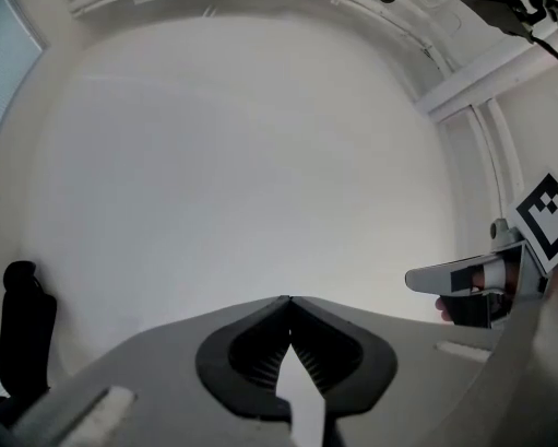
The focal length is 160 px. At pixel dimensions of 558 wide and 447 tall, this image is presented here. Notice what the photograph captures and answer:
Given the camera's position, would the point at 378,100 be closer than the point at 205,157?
No

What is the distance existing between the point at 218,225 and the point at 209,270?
160 mm

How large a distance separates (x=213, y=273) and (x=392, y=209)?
84.4 centimetres

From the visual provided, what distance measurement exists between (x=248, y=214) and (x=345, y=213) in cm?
39.5

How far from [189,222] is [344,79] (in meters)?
1.107

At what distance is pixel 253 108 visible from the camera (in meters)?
0.613

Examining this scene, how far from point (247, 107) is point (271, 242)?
1.869 feet

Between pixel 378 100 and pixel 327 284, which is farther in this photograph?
pixel 378 100

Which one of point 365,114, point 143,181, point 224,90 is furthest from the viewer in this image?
point 365,114

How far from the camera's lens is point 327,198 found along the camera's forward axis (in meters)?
0.645

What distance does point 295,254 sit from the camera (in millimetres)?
604

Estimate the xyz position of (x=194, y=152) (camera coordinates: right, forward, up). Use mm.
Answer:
(-319, 556, 266)

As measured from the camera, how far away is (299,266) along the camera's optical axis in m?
0.604

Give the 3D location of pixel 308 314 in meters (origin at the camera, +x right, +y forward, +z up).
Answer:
(0.016, 0.085, -0.051)

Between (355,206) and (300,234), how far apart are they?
281 mm

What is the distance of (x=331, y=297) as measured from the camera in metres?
0.621

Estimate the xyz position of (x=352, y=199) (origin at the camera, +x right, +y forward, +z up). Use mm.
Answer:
(315, 669, 103)

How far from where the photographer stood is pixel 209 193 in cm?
55.8

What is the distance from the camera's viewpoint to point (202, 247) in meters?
0.542

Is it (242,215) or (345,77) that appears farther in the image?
(345,77)

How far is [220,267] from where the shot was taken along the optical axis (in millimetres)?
549

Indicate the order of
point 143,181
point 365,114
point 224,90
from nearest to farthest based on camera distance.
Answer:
point 143,181 < point 224,90 < point 365,114

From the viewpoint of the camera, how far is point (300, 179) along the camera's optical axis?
628 millimetres
